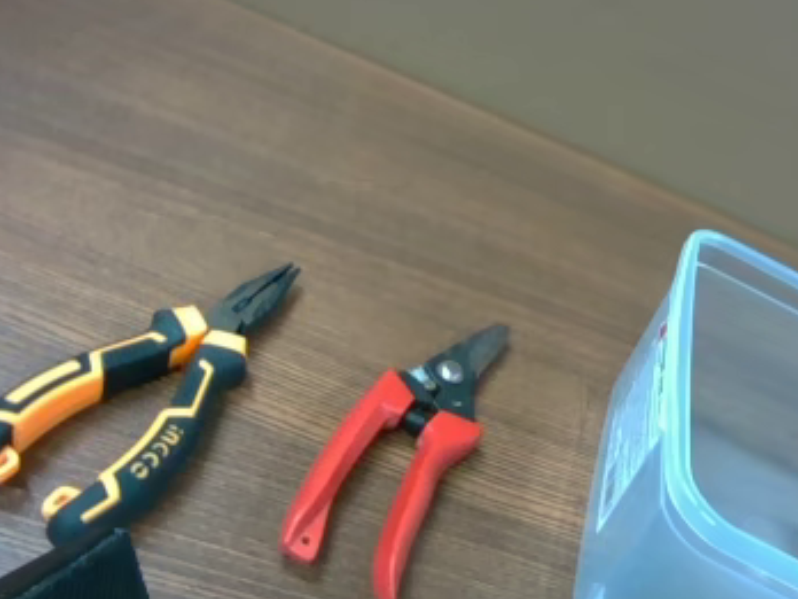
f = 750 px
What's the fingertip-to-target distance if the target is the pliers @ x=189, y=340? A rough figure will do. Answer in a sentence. The gap between the jaw tips and the pliers @ x=189, y=340 is about 9 inches.
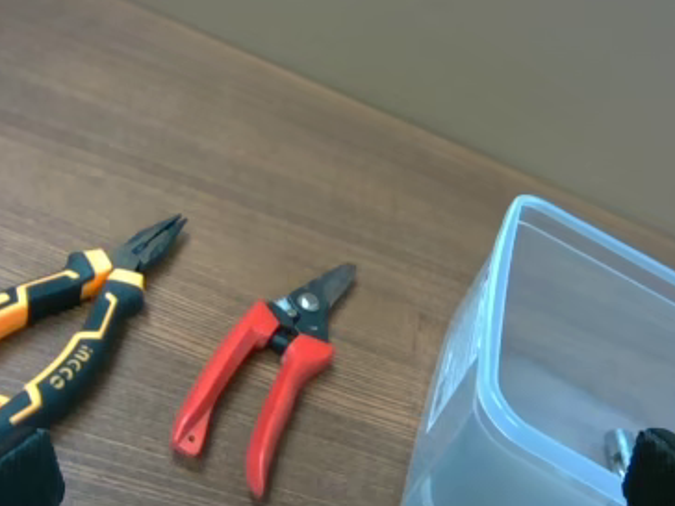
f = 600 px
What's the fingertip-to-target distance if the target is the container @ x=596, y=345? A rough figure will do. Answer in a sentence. The gap between the jaw tips and the container is about 12 inches.
